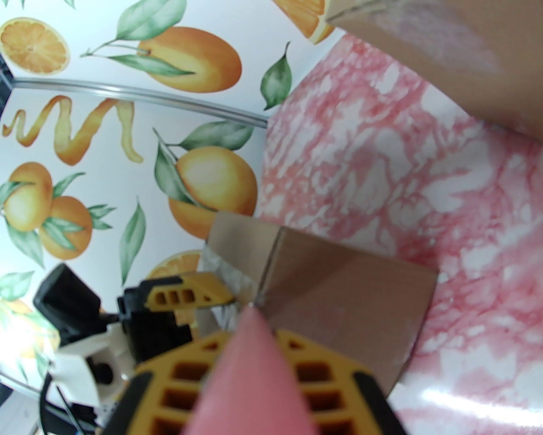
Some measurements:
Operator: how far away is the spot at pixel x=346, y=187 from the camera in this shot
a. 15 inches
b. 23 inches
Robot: a
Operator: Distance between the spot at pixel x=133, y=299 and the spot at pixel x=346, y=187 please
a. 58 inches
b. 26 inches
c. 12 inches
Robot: c
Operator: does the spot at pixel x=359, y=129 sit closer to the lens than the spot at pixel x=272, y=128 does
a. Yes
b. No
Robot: a
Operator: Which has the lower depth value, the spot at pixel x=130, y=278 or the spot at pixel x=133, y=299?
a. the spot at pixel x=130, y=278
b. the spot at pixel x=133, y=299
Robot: b
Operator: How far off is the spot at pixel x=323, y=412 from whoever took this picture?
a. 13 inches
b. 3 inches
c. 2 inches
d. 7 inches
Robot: c
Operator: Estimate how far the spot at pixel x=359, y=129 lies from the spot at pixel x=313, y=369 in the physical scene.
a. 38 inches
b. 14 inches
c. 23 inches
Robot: b
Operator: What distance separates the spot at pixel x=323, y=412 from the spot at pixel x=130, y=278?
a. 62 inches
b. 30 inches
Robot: b
